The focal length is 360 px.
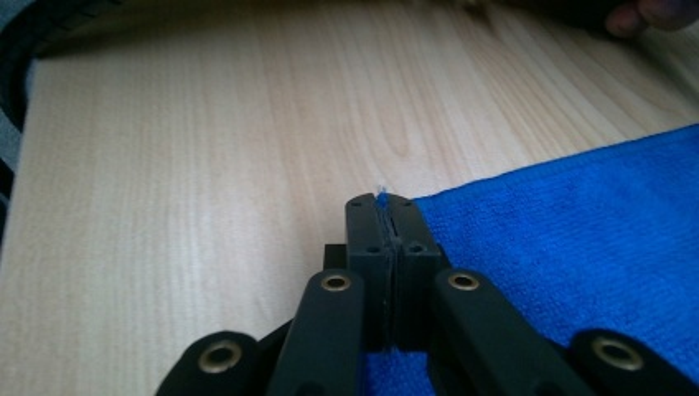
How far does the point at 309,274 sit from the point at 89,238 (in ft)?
0.218

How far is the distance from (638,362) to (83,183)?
0.476ft

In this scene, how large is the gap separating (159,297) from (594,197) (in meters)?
0.135

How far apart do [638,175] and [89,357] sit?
0.175 meters

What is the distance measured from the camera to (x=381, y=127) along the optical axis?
0.137m

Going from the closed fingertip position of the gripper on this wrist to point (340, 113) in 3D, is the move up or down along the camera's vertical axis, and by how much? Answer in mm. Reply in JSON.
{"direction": "up", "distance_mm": 39}

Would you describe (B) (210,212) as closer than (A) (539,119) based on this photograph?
Yes

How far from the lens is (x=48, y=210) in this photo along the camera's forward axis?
109mm

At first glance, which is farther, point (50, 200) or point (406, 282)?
point (50, 200)

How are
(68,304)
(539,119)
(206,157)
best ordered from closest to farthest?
(68,304) → (206,157) → (539,119)

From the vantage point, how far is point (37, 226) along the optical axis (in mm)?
107

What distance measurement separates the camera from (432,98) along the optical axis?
148mm

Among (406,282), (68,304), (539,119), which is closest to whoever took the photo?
(406,282)

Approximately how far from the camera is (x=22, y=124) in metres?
0.124

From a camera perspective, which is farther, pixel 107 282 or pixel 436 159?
pixel 436 159

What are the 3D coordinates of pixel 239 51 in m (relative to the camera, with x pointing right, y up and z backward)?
(-0.045, 0.061, -0.149)

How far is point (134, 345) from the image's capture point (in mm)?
95

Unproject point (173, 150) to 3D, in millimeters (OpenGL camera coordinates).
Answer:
(-60, 16, -124)

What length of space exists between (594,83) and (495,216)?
108 mm

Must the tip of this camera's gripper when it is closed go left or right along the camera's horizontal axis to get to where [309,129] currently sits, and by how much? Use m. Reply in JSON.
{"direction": "left", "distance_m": 0.024}

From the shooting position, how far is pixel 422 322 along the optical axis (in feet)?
0.253

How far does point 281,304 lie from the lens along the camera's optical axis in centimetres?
10.3

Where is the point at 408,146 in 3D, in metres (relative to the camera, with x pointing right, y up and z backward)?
(0.022, 0.019, -0.135)

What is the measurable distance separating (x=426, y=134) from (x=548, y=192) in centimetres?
4.8

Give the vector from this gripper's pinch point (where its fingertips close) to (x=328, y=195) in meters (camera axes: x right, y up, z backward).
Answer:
(-0.016, 0.007, -0.009)

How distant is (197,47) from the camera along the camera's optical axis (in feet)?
0.485

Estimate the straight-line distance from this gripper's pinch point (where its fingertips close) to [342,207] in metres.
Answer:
0.014
